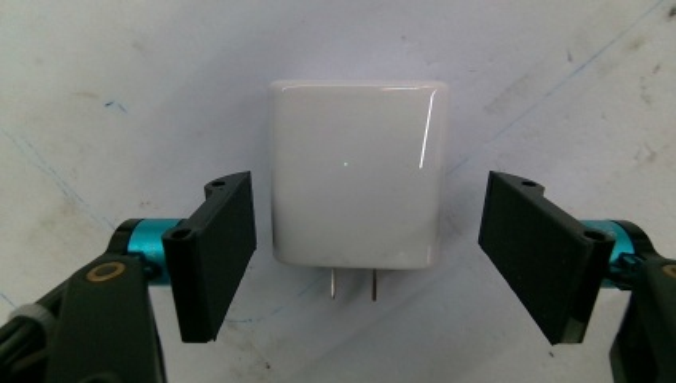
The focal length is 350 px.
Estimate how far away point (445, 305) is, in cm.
12.1
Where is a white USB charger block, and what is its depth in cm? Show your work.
Position in the image: (359, 131)
Endpoints: (359, 82), (359, 267)
Span in the image = 267 - 82 = 185 px
Actual span ≈ 5.1 cm
Depth = focal length · actual span / span in the image = 350 · 5.1 / 185 = 9.6 cm
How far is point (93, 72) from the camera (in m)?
0.11
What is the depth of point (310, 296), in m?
0.12
